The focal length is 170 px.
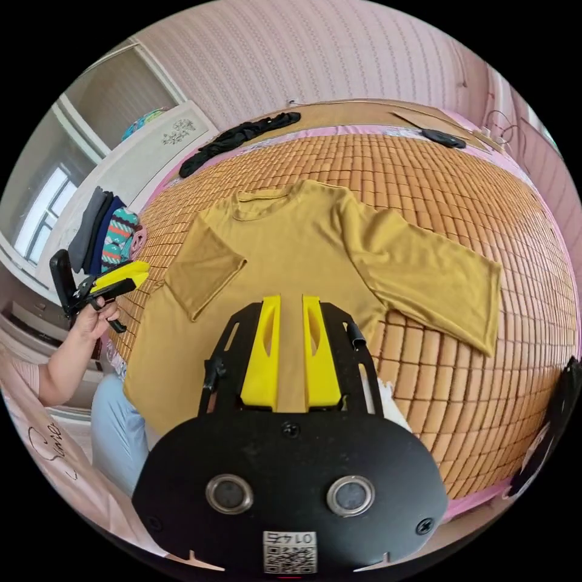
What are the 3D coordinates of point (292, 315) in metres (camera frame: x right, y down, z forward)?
(0.004, 0.023, 0.205)

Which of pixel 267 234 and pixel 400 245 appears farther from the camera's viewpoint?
pixel 267 234

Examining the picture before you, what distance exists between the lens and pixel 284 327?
0.663 feet

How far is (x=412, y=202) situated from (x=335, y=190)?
0.137 m

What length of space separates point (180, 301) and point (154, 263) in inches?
9.45

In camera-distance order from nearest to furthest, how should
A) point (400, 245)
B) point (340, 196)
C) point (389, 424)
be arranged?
point (389, 424) → point (400, 245) → point (340, 196)

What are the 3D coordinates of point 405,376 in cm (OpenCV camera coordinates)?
(11.9, 8.2, 14.0)

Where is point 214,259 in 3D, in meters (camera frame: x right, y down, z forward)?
(-0.139, -0.070, 0.298)

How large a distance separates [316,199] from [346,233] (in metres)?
0.103

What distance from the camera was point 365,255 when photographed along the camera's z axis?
8.08 inches

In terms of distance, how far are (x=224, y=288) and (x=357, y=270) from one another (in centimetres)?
19.7

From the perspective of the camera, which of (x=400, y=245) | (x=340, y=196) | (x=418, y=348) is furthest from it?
(x=340, y=196)

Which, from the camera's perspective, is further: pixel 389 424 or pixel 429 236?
pixel 429 236

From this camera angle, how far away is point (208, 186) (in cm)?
48.1

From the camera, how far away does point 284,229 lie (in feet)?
0.891

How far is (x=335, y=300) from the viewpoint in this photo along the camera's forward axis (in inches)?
7.70

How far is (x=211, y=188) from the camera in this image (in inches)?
18.34

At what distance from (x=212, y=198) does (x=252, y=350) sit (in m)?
0.508

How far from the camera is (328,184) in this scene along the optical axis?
0.905ft

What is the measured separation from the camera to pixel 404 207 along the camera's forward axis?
21.5 cm

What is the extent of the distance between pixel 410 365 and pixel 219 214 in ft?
1.487

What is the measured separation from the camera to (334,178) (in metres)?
0.286

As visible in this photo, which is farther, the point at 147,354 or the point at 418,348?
the point at 147,354
